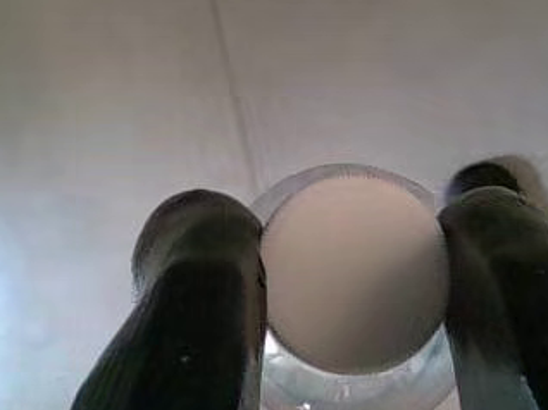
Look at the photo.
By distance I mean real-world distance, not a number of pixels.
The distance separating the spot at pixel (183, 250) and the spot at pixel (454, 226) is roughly 4 centimeters.
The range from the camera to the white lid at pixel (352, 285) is 9 centimeters.
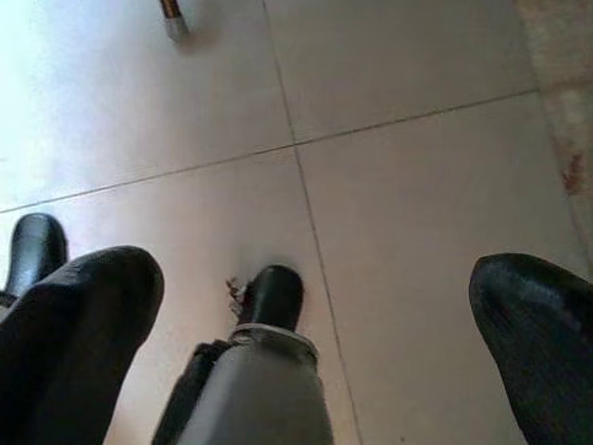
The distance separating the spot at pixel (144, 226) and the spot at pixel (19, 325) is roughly 58 centimeters.
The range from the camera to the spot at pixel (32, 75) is 62 centimeters.
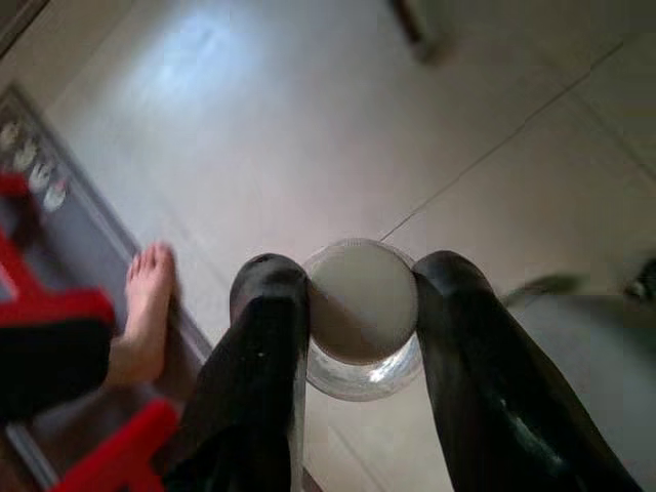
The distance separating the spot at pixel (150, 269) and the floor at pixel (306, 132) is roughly 36 centimeters.
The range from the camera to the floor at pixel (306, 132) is 68 centimeters.
